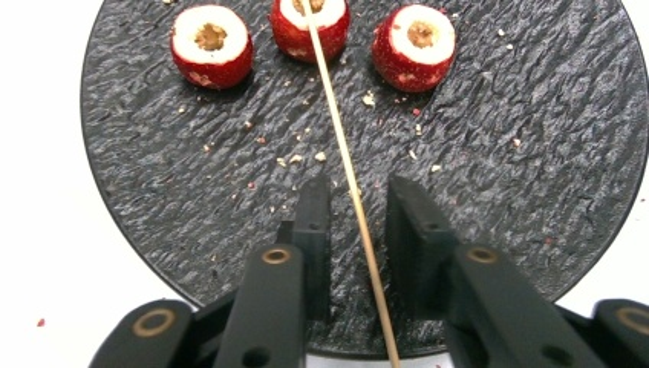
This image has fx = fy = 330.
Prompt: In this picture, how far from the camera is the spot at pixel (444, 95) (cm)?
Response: 13.3

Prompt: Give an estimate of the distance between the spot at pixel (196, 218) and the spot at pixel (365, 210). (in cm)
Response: 5.8

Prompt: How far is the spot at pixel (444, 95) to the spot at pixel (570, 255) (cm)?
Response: 7.1

